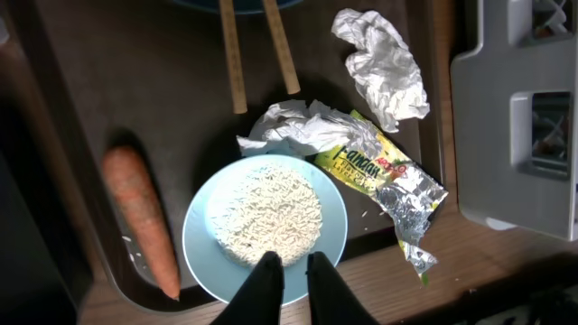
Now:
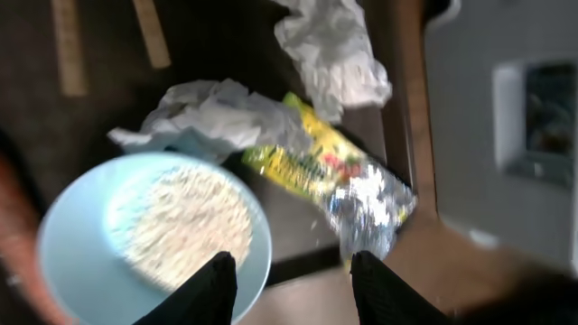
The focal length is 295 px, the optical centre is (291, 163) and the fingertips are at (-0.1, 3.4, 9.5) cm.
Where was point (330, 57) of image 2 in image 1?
[392, 85]
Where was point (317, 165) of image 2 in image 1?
[372, 166]
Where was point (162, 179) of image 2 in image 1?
[252, 176]
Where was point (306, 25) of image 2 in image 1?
[371, 60]
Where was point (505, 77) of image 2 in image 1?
[517, 102]
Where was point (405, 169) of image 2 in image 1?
[436, 170]
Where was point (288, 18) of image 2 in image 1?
[357, 54]
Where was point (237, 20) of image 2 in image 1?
[317, 53]
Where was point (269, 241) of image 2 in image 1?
[345, 223]
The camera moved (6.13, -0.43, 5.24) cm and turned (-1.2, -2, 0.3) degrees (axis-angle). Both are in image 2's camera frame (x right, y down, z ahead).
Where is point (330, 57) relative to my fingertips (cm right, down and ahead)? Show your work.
In image 1: (392, 85)
Lens distortion: small
With the camera's turn undone = (392, 85) rotated by (1.2, 2, -0.3) degrees = (404, 77)
Shift in x = 404 - 330 = 74 px
Pixels from centre = 404 - 291 = 113 px
Depth = (focal length * move right - pixels from centre * move ahead) / shift = (295 * 6.13 - 113 * 5.24) / 74 = (1808.35 - 592.12) / 74 = 1216.23 / 74 = 16.4 cm
Right of the camera = (x - centre x) * depth / focal length = (330 - 291) * 16.4 / 295 = 2.2 cm
Down from the camera = (y - centre y) * depth / focal length = (57 - 163) * 16.4 / 295 = -5.9 cm
From the fingertips = (right, down, depth) - fingertips = (2.2, -5.9, 16.4) - (-0.1, 3.4, 9.5) = (2.3, -9.3, 6.9) cm
If I closed now, would that point be between the fingertips? no
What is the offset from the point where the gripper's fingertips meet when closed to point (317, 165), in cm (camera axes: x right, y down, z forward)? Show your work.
In image 1: (372, 166)
Lens distortion: small
With the camera's turn undone = (372, 166) rotated by (1.2, 2, -0.3) degrees = (383, 159)
Shift in x = 383 - 317 = 66 px
Pixels from centre = 383 - 291 = 92 px
Depth = (focal length * move right - pixels from centre * move ahead) / shift = (295 * 6.13 - 92 * 5.24) / 66 = (1808.35 - 482.08) / 66 = 1326.27 / 66 = 20.1 cm
Right of the camera = (x - centre x) * depth / focal length = (317 - 291) * 20.1 / 295 = 1.8 cm
Down from the camera = (y - centre y) * depth / focal length = (165 - 163) * 20.1 / 295 = 0.1 cm
From the fingertips = (right, down, depth) - fingertips = (1.8, 0.1, 20.1) - (-0.1, 3.4, 9.5) = (1.9, -3.3, 10.6) cm
If I closed now, would that point be between the fingertips? no
